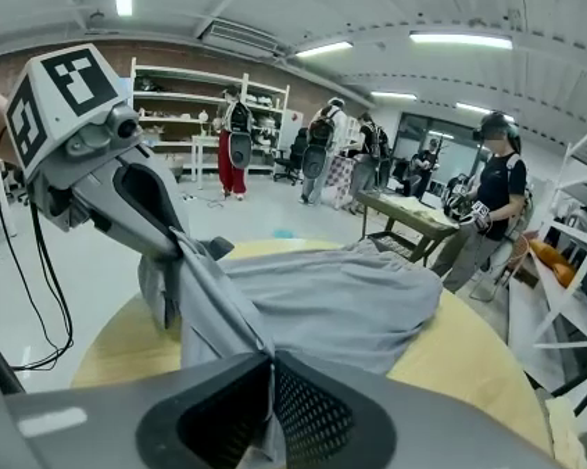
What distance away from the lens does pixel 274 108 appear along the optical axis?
13.815 feet

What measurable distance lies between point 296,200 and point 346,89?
169.79 inches

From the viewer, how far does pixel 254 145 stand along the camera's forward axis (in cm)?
439.9

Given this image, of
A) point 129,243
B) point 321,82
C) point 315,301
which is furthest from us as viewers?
point 321,82

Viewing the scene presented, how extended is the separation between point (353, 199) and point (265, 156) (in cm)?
262.0

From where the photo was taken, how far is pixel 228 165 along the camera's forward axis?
2.619 metres

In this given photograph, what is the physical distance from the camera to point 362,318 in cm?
23.8

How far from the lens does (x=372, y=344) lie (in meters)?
0.204

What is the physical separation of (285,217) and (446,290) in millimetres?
2288

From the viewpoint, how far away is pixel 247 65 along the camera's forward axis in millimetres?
3882

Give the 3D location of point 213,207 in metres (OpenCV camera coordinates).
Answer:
(-0.982, -0.343, 2.445)

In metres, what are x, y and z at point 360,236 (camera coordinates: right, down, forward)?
(0.815, 0.020, 2.519)

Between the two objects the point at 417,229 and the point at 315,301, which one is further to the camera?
the point at 417,229

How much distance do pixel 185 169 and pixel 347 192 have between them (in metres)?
3.038

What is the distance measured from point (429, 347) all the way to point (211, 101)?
4.644 meters

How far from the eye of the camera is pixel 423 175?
3.469 meters

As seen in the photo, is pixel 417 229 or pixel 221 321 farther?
pixel 417 229

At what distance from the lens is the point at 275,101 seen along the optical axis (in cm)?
431.6

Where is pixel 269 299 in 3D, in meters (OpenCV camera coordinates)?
(-0.027, 0.076, 0.238)

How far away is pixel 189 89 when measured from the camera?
11.086 feet

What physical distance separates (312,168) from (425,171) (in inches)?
85.26

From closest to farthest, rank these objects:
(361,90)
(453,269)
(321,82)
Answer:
(453,269)
(321,82)
(361,90)

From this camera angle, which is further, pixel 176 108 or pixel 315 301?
pixel 176 108
